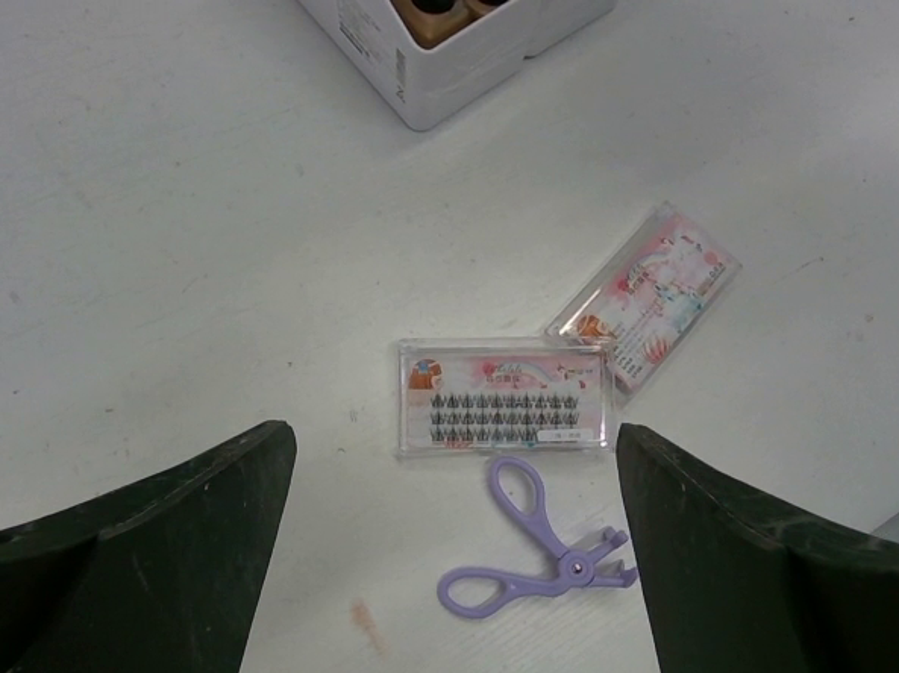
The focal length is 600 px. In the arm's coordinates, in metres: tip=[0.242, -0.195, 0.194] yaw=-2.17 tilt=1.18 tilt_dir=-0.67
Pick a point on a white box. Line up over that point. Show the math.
White box: pixel (426, 84)
Going straight down, the gripper lands at: (415, 493)
Offset right in the picture: about -0.004 m
Offset up in the picture: about 0.214 m
Picture right, in the arm's axes = (cos(yaw), sin(yaw)) = (cos(-2.17), sin(-2.17)) = (-0.564, -0.826)
Picture up, in the arm's axes = (-sin(yaw), cos(yaw)) = (0.826, -0.564)
Move = offset right * picture right + offset up * picture up = -0.004 * (-0.564, -0.826) + 0.214 * (0.826, -0.564) = (0.179, -0.117) m
Goal = tip + move = (0.242, -0.195) + (0.179, -0.117) = (0.421, -0.312) m
Distance to move = sqrt(0.179^2 + (-0.117)^2) = 0.214 m
Already lined up (within 0.02 m)? 0.214 >= 0.02, so no
